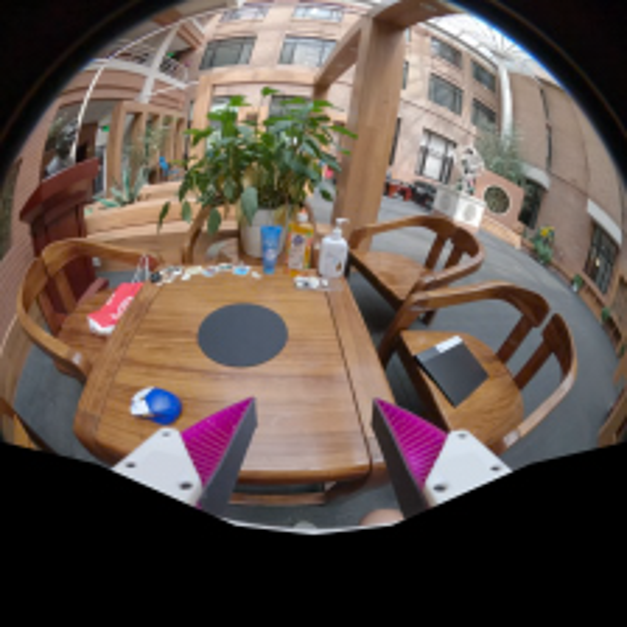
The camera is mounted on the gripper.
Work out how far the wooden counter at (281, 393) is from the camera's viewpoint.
44.4 cm
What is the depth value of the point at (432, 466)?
7.5 cm
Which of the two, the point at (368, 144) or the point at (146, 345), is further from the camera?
the point at (368, 144)
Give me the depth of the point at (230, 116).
74.9 cm
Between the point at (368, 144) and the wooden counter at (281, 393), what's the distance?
172.1 cm
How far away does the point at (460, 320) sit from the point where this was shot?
179.2 cm
